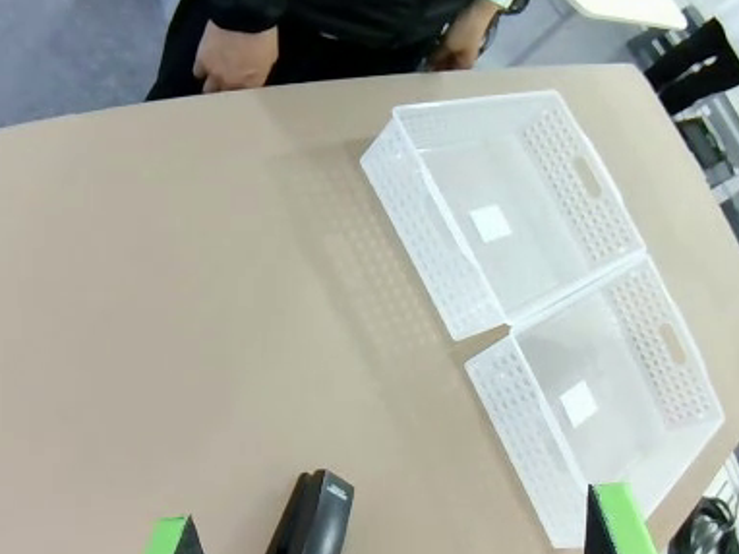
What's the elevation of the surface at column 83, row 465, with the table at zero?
0.0 centimetres
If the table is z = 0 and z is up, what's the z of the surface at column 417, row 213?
3.7 centimetres
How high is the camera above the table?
44.3 centimetres
